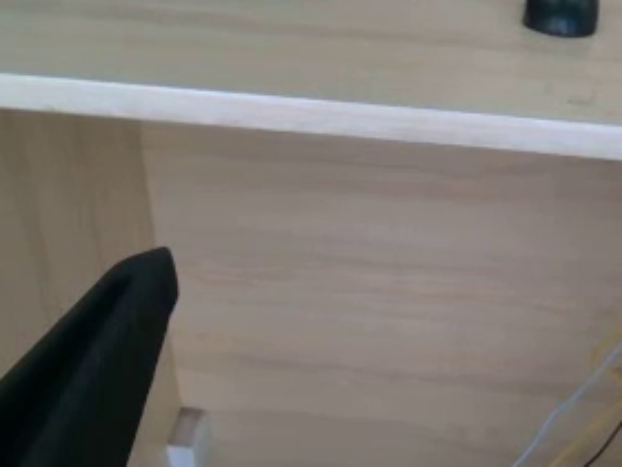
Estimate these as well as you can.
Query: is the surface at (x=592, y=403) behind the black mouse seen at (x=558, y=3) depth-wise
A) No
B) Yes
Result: B)
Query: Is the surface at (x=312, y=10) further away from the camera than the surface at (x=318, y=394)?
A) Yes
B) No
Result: B)
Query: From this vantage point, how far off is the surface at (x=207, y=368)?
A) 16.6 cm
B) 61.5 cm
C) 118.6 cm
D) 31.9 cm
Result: C)
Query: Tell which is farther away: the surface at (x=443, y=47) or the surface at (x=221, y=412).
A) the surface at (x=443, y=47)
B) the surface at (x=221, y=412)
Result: B)
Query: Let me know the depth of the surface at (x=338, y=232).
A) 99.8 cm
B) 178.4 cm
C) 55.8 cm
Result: A)
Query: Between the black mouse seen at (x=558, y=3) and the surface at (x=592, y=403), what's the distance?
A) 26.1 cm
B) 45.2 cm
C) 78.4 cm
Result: C)
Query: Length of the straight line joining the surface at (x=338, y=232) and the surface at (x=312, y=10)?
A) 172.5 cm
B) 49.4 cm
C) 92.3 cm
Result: B)
